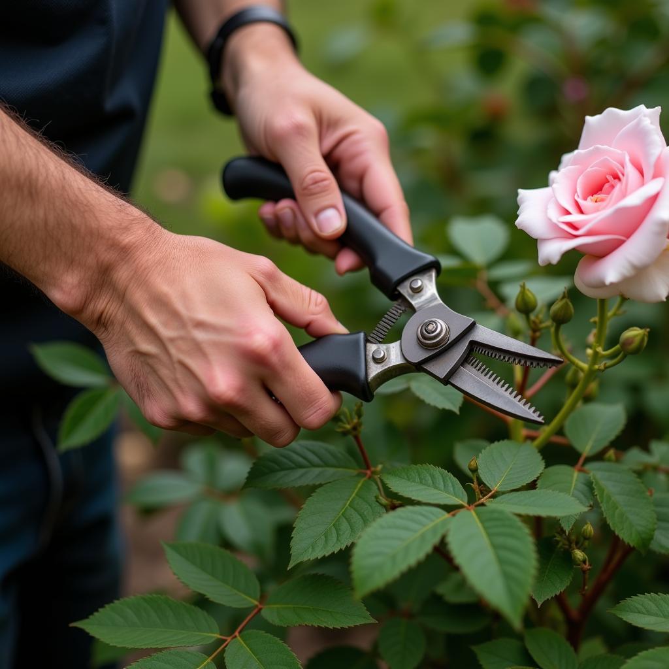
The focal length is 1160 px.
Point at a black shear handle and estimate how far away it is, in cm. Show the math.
Pixel: (355, 235)
Edges: (228, 163), (438, 270)
Size in the image = sqrt((438 - 228)^2 + (270 - 163)^2) = 236 px
True size: about 11.8 cm
Depth = focal length * true size / size in the image = 1160 * 11.8 / 236 = 58.0 cm
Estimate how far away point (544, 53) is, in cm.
90.8
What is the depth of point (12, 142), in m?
0.48
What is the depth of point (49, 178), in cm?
48.8
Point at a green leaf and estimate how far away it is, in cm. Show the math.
Pixel: (151, 622)
Edges: (72, 622), (217, 625)
Size in the image = sqrt((217 - 72)^2 + (625 - 622)^2) = 145 px
True size: about 6.0 cm
Depth = focal length * true size / size in the image = 1160 * 6.0 / 145 = 48.0 cm
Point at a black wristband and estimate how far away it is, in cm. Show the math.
Pixel: (225, 34)
Edges: (212, 101), (266, 6)
Size in the image = sqrt((266 - 212)^2 + (101 - 6)^2) = 109 px
True size: about 6.5 cm
Depth = focal length * true size / size in the image = 1160 * 6.5 / 109 = 69.2 cm
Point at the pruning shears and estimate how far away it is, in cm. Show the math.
Pixel: (410, 291)
Edges: (228, 165), (541, 422)
Size in the image = sqrt((541 - 228)^2 + (422 - 165)^2) = 405 px
True size: about 18.4 cm
Depth = focal length * true size / size in the image = 1160 * 18.4 / 405 = 52.7 cm
